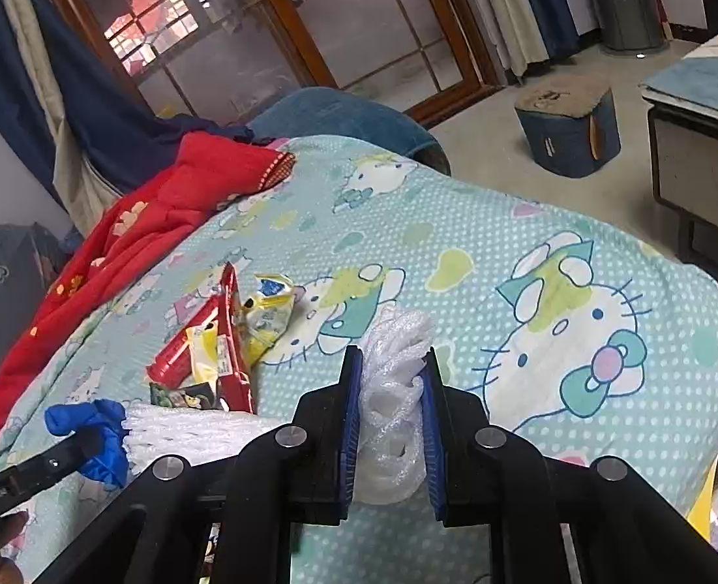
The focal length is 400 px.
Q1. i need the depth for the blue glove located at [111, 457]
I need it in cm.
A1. 18.0 centimetres

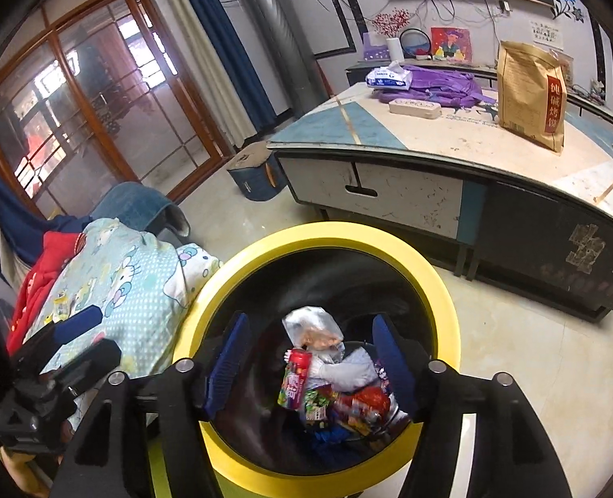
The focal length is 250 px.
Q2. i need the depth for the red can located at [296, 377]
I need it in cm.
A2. 32.8 centimetres

